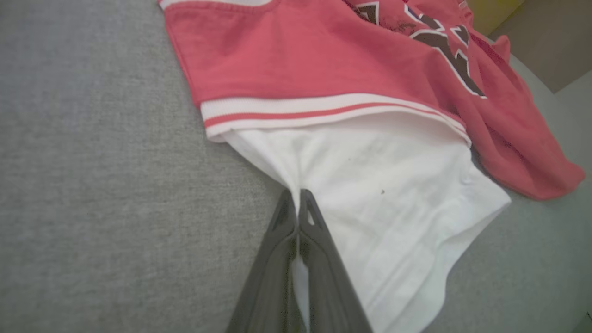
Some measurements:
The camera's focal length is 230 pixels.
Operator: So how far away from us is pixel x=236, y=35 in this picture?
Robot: 123 mm or so.
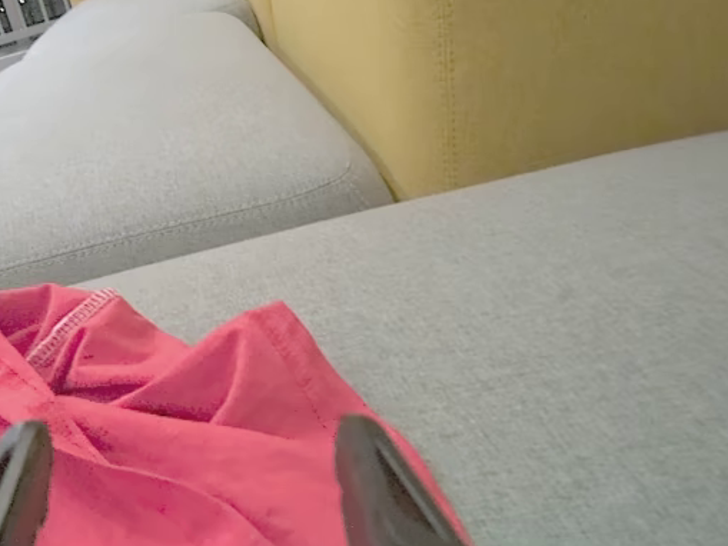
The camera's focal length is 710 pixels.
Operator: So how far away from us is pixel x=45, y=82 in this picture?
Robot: 1040 mm or so.
